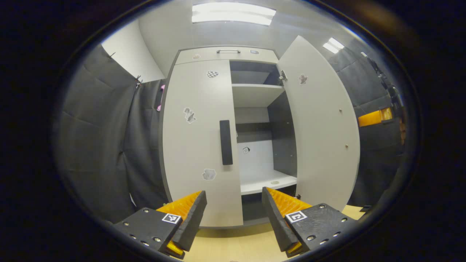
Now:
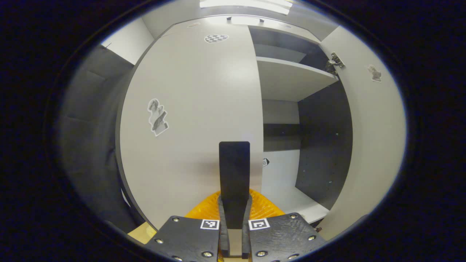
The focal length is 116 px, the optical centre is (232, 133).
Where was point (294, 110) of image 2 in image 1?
[265, 113]
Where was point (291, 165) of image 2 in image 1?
[267, 152]
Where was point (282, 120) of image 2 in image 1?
[256, 120]
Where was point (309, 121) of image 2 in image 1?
[274, 119]
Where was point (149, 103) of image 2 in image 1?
[184, 109]
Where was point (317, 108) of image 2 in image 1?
[277, 109]
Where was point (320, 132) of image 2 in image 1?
[281, 124]
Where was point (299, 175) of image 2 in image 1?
[275, 158]
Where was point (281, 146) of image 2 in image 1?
[258, 138]
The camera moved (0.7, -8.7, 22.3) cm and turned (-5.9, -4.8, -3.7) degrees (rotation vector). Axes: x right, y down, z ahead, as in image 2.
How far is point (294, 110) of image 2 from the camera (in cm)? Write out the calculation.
In image 1: (265, 113)
Lens distortion: too large to triangulate
Estimated depth ~ 43.9 cm
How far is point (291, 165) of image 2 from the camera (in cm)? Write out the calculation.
In image 1: (267, 152)
Lens distortion: too large to triangulate
Estimated depth ~ 44.2 cm
